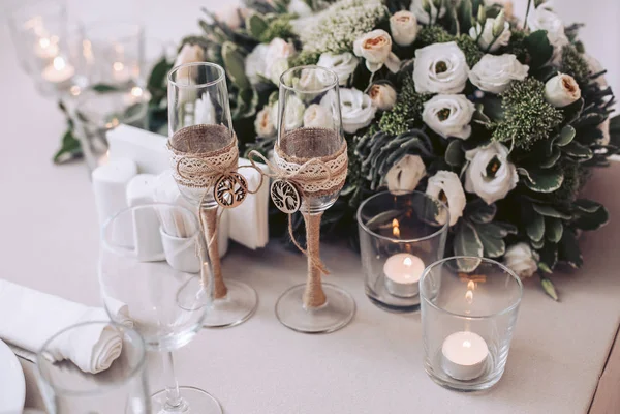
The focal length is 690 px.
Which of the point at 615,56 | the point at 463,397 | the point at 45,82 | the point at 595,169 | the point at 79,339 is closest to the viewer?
the point at 79,339

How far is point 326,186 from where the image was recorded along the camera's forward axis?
858 mm

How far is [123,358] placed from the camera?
72cm

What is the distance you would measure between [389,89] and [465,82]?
0.37 ft

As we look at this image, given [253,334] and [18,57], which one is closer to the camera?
[253,334]

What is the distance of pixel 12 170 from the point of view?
1.34 meters

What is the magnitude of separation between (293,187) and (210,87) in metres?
0.16

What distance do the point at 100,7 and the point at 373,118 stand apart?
1.58 metres

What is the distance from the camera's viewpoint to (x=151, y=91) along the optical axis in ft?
4.55

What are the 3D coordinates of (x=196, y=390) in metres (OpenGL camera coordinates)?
(-0.14, -0.23, -0.86)

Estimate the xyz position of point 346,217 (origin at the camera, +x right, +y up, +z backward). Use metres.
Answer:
(0.06, -0.02, -1.12)

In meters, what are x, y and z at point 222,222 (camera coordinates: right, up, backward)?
(-0.13, -0.02, -1.06)

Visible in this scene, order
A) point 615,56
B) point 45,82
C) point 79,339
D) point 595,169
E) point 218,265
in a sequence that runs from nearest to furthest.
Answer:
point 79,339
point 218,265
point 595,169
point 45,82
point 615,56

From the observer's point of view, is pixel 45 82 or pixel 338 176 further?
pixel 45 82

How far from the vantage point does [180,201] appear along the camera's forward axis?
100 centimetres

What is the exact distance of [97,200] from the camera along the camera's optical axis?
110 cm

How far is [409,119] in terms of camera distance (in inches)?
39.6

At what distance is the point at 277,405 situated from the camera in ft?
2.74

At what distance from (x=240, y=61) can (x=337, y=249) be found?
36cm

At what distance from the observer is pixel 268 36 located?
1.17 metres

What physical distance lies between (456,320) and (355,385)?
149 millimetres

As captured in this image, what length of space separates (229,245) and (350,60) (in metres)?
0.35

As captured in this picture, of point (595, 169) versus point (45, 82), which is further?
point (45, 82)
